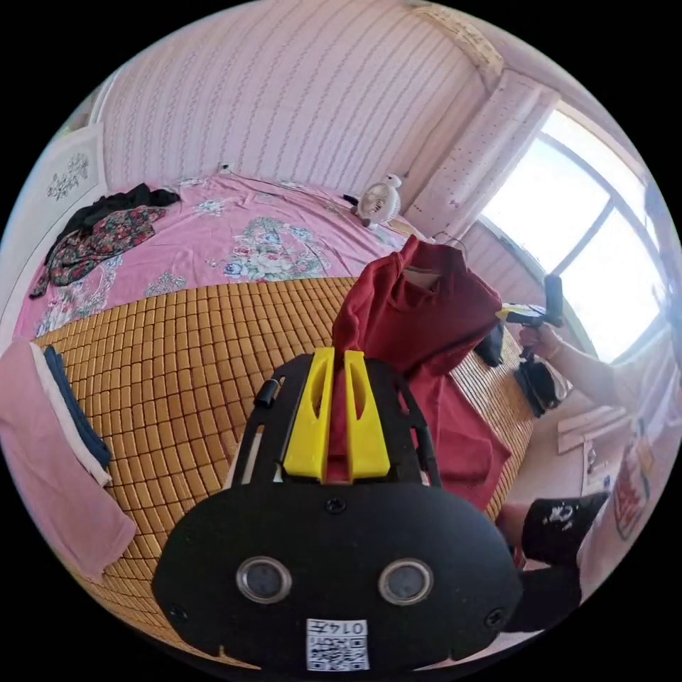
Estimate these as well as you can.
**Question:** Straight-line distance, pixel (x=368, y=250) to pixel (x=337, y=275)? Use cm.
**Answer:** 29.1 cm

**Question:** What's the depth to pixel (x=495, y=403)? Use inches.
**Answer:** 22.3 in

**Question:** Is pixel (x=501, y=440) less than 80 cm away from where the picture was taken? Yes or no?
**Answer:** yes

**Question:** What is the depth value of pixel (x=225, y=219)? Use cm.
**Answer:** 56.4 cm

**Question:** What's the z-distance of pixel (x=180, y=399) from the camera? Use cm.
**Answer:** 25.4 cm

